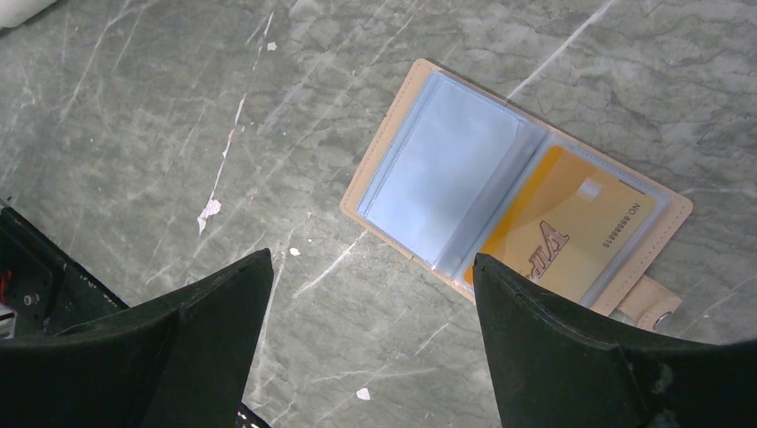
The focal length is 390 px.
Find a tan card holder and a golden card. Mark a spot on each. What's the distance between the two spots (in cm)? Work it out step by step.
Tan card holder: at (632, 293), depth ≈ 19.5 cm
Golden card: at (577, 213), depth ≈ 19.4 cm
Offset in the image plane ≈ 5.0 cm
Depth offset = 19.5 − 19.4 = 0.1 cm
Total distance = √(offset in the image plane² + depth offset²) = √(5.0² + 0.1²) = 5.0 cm
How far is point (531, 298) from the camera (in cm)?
9.6
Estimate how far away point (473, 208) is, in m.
0.21
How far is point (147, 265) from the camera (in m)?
0.33
